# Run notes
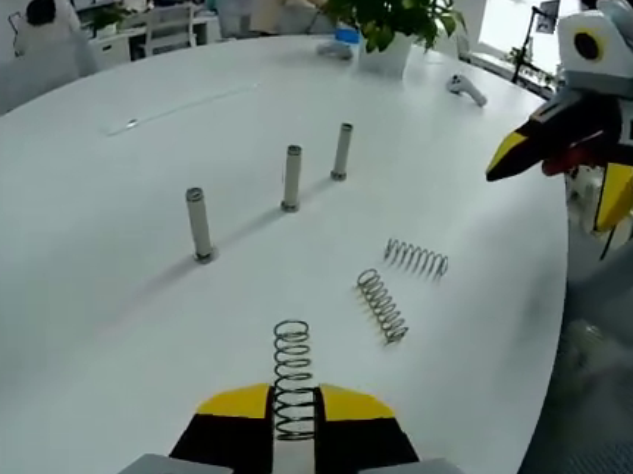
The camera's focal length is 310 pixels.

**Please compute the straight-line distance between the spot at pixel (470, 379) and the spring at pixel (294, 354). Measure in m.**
0.117 m

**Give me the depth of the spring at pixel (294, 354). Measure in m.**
0.173 m

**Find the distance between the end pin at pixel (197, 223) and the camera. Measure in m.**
0.192 m

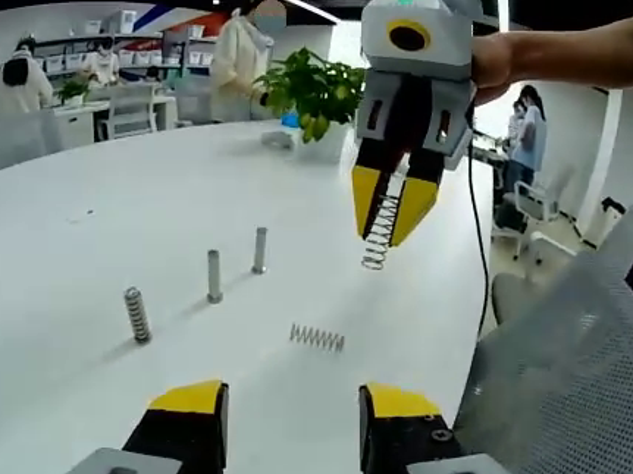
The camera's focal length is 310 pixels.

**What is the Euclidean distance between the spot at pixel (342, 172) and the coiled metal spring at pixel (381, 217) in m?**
0.658 m

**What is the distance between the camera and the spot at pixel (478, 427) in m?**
0.218 m

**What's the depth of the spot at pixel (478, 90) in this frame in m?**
0.222 m

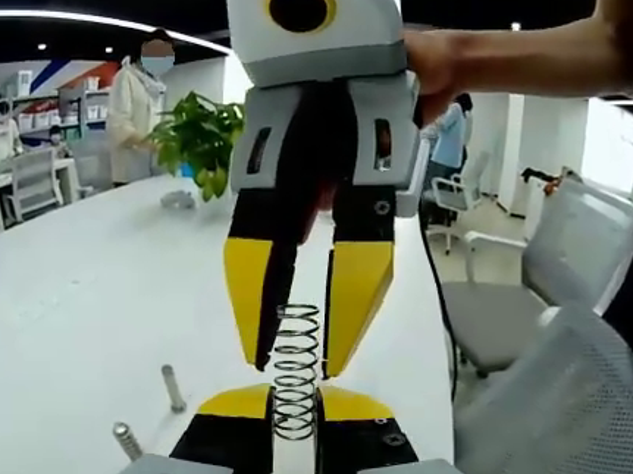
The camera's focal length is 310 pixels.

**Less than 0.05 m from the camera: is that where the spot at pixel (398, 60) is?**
no

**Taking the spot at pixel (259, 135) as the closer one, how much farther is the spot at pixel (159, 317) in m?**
0.252 m

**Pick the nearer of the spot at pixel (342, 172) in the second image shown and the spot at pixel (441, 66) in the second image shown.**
the spot at pixel (441, 66) in the second image shown

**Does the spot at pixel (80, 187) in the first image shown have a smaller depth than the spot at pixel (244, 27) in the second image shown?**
yes

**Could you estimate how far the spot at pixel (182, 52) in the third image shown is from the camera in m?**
5.126 m

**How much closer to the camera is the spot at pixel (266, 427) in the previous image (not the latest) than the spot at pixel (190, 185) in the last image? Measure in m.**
0.979 m

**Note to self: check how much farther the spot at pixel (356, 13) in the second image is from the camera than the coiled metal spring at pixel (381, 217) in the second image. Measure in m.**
4.656 m

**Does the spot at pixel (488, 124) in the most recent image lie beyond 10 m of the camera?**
no

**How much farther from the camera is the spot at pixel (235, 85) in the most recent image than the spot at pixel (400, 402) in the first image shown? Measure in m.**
5.071 m

